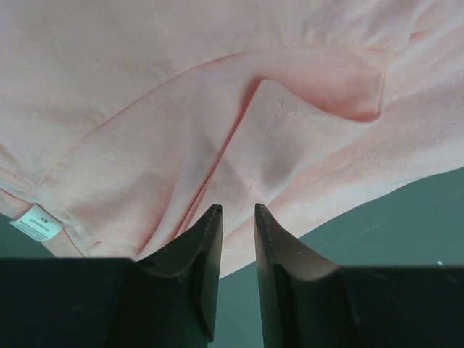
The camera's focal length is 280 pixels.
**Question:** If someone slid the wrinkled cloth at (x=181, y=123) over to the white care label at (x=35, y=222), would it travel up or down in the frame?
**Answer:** Down.

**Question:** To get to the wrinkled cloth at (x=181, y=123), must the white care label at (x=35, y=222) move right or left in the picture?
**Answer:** Right.

